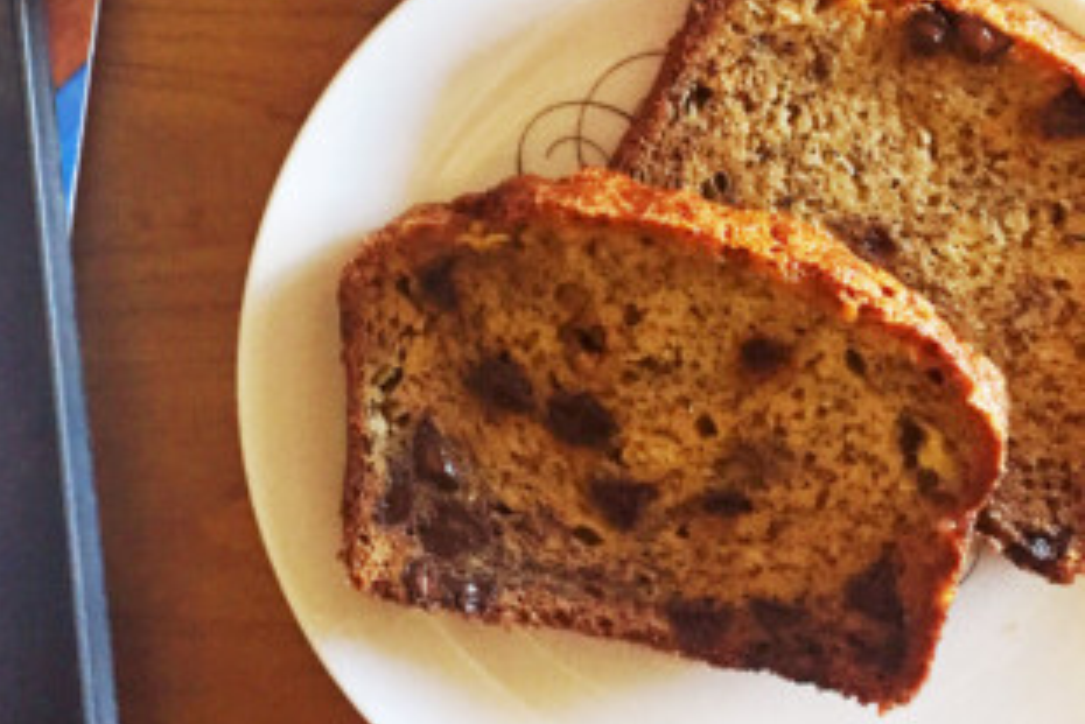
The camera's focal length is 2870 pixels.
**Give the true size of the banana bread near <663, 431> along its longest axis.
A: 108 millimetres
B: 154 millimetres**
A

